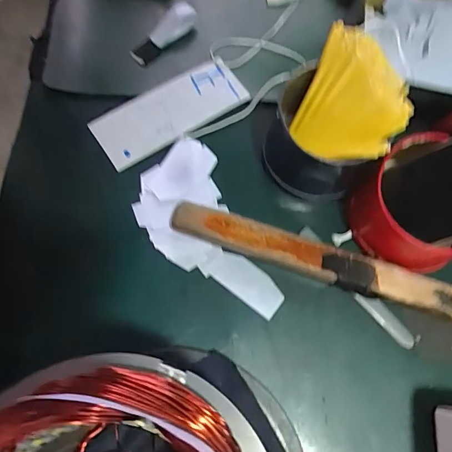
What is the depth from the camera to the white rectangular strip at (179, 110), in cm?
39.8
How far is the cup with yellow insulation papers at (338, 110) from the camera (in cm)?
35.5
